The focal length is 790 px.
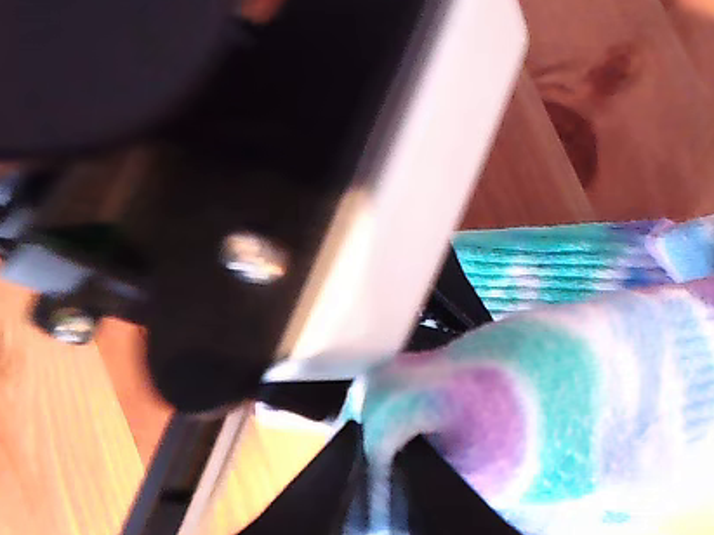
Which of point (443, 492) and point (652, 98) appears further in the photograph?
point (652, 98)

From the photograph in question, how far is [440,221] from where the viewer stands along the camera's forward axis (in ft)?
0.385

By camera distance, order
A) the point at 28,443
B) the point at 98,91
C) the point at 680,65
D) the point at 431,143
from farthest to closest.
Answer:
the point at 28,443
the point at 680,65
the point at 431,143
the point at 98,91

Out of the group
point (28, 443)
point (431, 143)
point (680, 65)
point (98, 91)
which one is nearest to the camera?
point (98, 91)

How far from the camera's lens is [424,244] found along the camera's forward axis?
11.5 centimetres

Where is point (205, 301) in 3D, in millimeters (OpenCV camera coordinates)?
(-20, 5, 107)

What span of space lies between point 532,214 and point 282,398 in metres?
0.130

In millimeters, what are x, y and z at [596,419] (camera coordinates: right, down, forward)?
(39, 24, 127)

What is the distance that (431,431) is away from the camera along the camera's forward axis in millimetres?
117

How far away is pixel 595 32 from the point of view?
0.269 metres

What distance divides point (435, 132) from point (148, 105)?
0.040 meters

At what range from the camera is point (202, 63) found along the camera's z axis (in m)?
0.093

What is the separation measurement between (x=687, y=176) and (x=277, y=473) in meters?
0.176

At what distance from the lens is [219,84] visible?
0.116 metres

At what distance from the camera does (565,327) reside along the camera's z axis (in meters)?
0.131

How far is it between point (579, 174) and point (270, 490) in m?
0.158

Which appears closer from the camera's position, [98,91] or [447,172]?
[98,91]

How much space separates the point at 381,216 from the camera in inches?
4.04

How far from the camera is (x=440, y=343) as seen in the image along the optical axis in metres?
0.222

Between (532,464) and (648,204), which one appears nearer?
(532,464)

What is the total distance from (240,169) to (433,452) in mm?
50

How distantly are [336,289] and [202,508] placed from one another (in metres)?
0.114

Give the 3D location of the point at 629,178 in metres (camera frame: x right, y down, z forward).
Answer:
(0.091, -0.030, 0.265)
